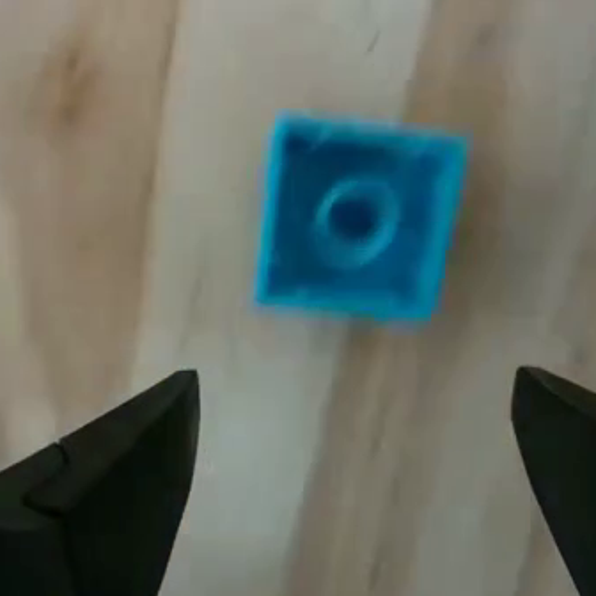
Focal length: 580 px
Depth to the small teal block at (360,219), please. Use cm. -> The image puts the small teal block at (360,219) at a depth of 9.8 centimeters.
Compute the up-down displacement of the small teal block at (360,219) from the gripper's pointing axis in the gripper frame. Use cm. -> In the end effector frame, the vertical misalignment between the approach axis and the small teal block at (360,219) is 3.3 centimeters up.
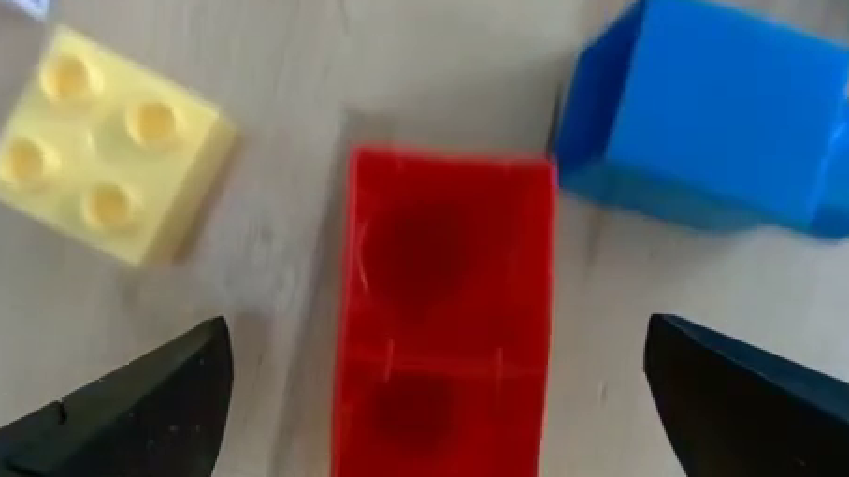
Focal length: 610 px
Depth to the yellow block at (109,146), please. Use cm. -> The image puts the yellow block at (109,146) at a depth of 10.5 centimeters.
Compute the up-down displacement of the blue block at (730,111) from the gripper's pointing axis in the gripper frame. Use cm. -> In the end effector frame, the vertical misalignment between the approach axis and the blue block at (730,111) is 4.2 centimeters up.
